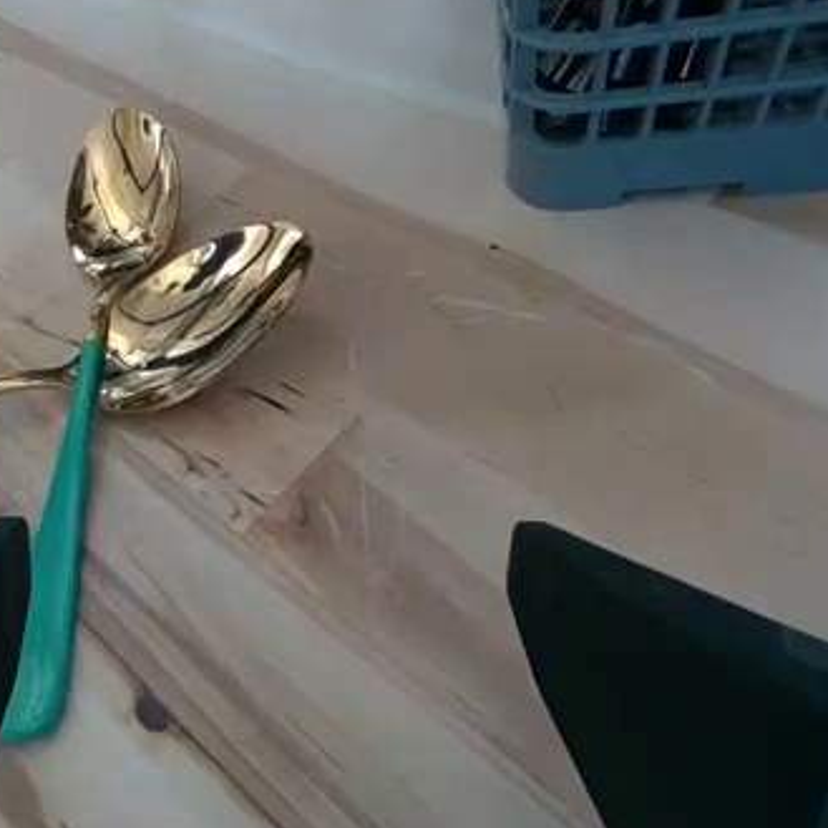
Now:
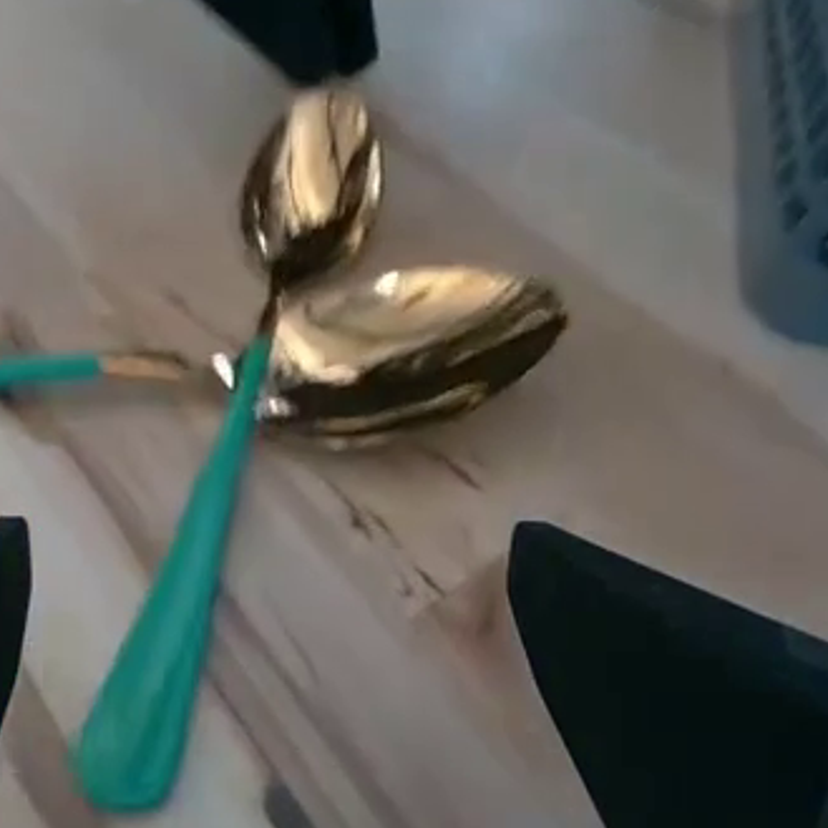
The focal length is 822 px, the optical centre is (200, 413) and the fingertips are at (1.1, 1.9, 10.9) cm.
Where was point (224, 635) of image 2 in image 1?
[90, 585]
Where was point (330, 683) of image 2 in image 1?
[182, 602]
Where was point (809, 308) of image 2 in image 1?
[553, 179]
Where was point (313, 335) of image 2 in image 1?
[123, 325]
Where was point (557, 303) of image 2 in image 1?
[305, 239]
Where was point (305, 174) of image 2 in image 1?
[108, 191]
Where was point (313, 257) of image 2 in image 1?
[129, 256]
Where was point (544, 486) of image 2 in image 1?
[348, 396]
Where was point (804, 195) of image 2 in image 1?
[506, 84]
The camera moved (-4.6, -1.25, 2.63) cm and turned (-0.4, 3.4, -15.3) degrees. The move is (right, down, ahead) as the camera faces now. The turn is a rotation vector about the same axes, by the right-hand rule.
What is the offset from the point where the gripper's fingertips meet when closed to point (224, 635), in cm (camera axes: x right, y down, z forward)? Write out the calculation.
Match in image 1: (90, 585)
Lens distortion: small
With the camera's turn undone = (90, 585) rotated by (0.4, -3.4, 15.3) degrees = (-1, 539)
Disparity in x = -1 - 224 = -225 px
Pixels from centre = -1 - 200 = -201 px
Depth = (focal length · move right - pixels from centre · move ahead) / disparity = (822 · (-4.6) - (-201) · 2.63) / (-225) = (-3781.2 - (-528.63)) / (-225) = -3252.57 / (-225) = 14.5 cm
Right of the camera = (x - centre x) · depth / focal length = (224 - 200) · 14.5 / 822 = 0.4 cm
Down from the camera = (y - centre y) · depth / focal length = (635 - 413) · 14.5 / 822 = 3.9 cm
From the fingertips = (right, down, depth) - fingertips = (0.4, 3.9, 14.5) - (1.1, 1.9, 10.9) = (-0.7, 2.0, 3.6) cm
Between the fingers? no
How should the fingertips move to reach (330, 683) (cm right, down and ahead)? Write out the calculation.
Match in image 1: (182, 602)
Lens distortion: small
With the camera's turn undone = (182, 602) rotated by (0.4, -3.4, 15.3) degrees = (85, 579)
Disparity in x = 85 - 330 = -245 px
Pixels from centre = 85 - 200 = -115 px
Depth = (focal length · move right - pixels from centre · move ahead) / disparity = (822 · (-4.6) - (-115) · 2.63) / (-245) = (-3781.2 - (-302.45)) / (-245) = -3478.75 / (-245) = 14.2 cm
Right of the camera = (x - centre x) · depth / focal length = (330 - 200) · 14.2 / 822 = 2.2 cm
Down from the camera = (y - centre y) · depth / focal length = (683 - 413) · 14.2 / 822 = 4.7 cm
From the fingertips = (right, down, depth) - fingertips = (2.2, 4.7, 14.2) - (1.1, 1.9, 10.9) = (1.1, 2.8, 3.3) cm
Between the fingers? no
